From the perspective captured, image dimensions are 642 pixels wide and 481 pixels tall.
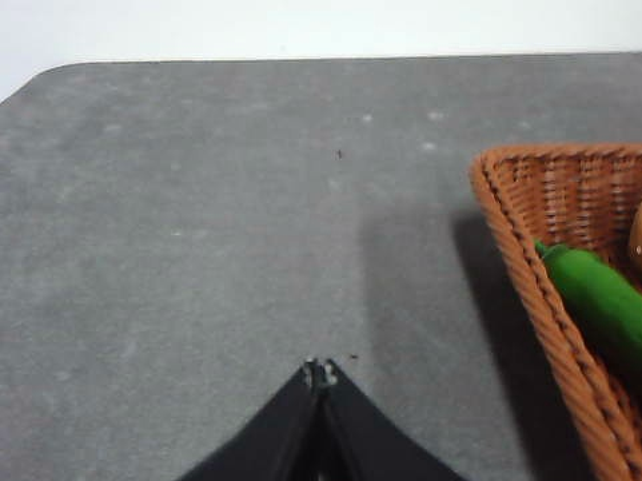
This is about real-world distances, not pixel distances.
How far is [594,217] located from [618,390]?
13.1 cm

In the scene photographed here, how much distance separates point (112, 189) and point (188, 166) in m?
0.06

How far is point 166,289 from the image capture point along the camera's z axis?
355 millimetres

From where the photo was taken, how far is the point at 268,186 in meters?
0.46

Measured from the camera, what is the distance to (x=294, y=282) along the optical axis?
1.179 ft

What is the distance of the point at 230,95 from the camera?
639 mm

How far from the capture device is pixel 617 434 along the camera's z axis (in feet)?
0.67

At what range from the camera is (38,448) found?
0.854 ft

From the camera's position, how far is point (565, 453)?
0.26m

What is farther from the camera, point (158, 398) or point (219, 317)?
point (219, 317)

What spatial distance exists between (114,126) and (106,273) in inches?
9.69

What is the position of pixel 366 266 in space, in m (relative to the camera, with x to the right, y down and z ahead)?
(0.028, 0.016, 0.373)

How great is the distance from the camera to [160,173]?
485 millimetres

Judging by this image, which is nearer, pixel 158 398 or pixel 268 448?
pixel 268 448

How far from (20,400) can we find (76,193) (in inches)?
8.30

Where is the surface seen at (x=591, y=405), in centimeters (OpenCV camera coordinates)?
(9.5, 5.8, 21.1)

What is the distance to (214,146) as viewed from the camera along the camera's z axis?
52.8 centimetres

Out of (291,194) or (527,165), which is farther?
(291,194)

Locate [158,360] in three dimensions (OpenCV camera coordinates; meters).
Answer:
(-0.082, 0.061, 0.306)

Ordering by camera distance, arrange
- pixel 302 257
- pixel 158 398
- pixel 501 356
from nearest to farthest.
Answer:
pixel 158 398, pixel 501 356, pixel 302 257

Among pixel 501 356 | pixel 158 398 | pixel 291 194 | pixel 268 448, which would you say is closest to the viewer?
pixel 268 448

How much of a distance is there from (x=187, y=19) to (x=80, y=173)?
30.7cm

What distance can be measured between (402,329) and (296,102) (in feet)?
1.16
